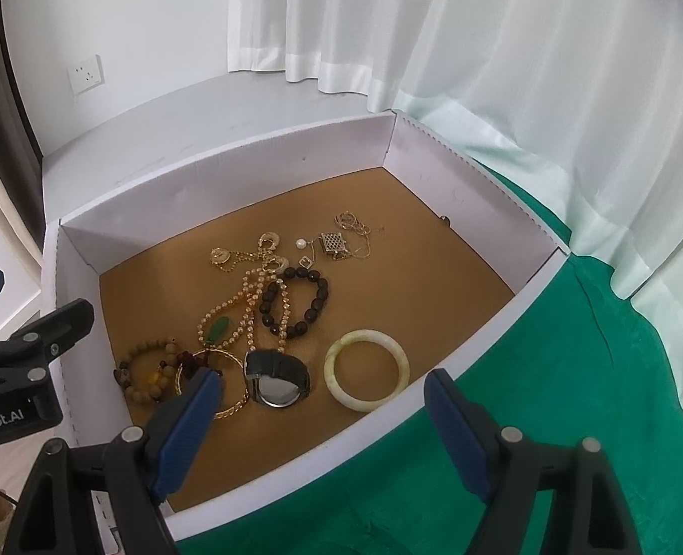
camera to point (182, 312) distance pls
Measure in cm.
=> 28.2 centimetres
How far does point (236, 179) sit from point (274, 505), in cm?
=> 35.0 centimetres
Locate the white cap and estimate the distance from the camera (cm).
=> no white cap in this image
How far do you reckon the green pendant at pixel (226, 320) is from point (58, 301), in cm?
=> 17.2 centimetres
